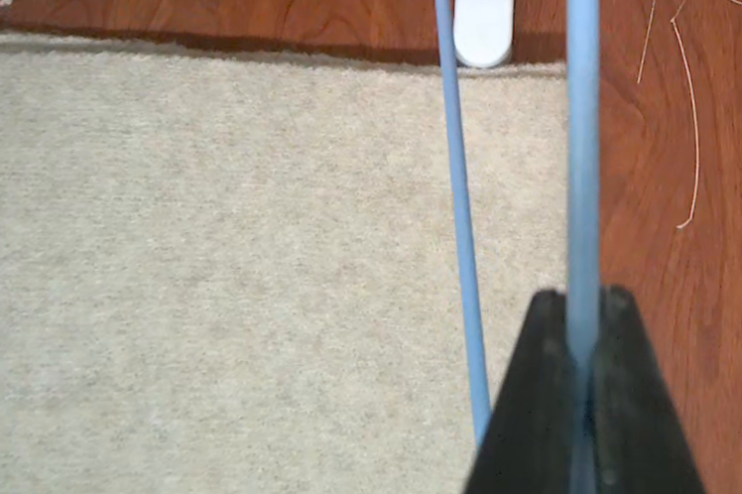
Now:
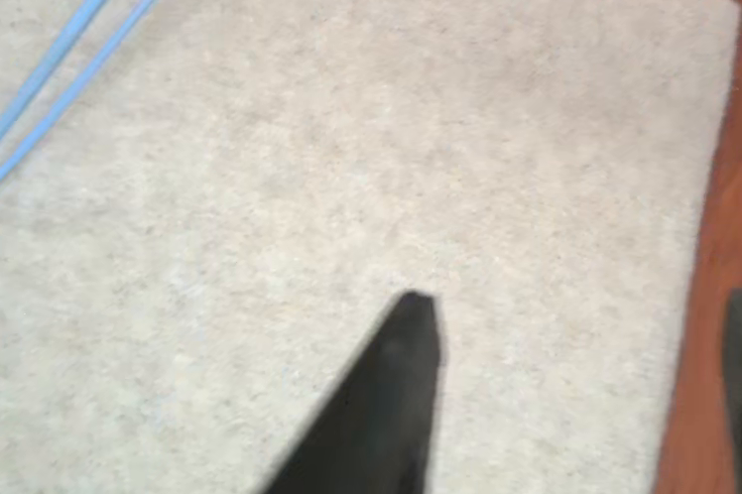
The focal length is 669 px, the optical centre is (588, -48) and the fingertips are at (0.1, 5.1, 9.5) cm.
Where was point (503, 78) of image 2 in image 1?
[388, 195]
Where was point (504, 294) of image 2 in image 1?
[416, 368]
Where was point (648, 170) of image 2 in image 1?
[518, 238]
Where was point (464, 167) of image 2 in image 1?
[367, 275]
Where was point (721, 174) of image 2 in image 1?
[601, 217]
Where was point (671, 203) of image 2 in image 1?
[542, 261]
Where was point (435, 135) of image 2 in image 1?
[339, 255]
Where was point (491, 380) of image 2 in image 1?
[416, 440]
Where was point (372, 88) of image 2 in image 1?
[282, 232]
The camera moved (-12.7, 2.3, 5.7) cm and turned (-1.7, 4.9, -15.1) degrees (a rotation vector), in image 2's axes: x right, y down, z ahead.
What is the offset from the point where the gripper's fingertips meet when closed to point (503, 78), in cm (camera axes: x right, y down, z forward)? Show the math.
Match in image 1: (388, 195)
Lens distortion: small
With the camera's turn undone = (388, 195) rotated by (1.7, -4.9, 15.1) degrees = (271, 111)
Parallax in x = 271 − 503 = -232 px
Pixels from centre = 271 − 588 = -317 px
Depth = (focal length × move right − pixels from centre × move ahead) ÷ parallax = (669 × (-12.7) − (-317) × 5.7) ÷ (-232) = (-8496.3 − (-1806.9)) ÷ (-232) = -6689.4 ÷ (-232) = 28.8 cm
Right of the camera ≈ -3.7 cm
Down from the camera ≈ 5.1 cm
From the fingertips = (right, down, depth) − fingertips = (-3.7, 5.1, 28.8) − (0.1, 5.1, 9.5) = (-3.8, 0.0, 19.3) cm
Between the fingers? no
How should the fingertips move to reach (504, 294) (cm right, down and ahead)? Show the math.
Match in image 1: (416, 368)
Lens distortion: small
With the camera's turn undone = (416, 368) rotated by (1.7, -4.9, 15.1) degrees = (255, 287)
Parallax in x = 255 − 504 = -249 px
Pixels from centre = 255 − 588 = -333 px
Depth = (focal length × move right − pixels from centre × move ahead) ÷ parallax = (669 × (-12.7) − (-333) × 5.7) ÷ (-249) = (-8496.3 − (-1898.1)) ÷ (-249) = -6598.2 ÷ (-249) = 26.5 cm
Right of the camera ≈ -3.3 cm
Down from the camera ≈ 12.7 cm
From the fingertips = (right, down, depth) − fingertips = (-3.3, 12.7, 26.5) − (0.1, 5.1, 9.5) = (-3.4, 7.6, 17.0) cm
Between the fingers? no
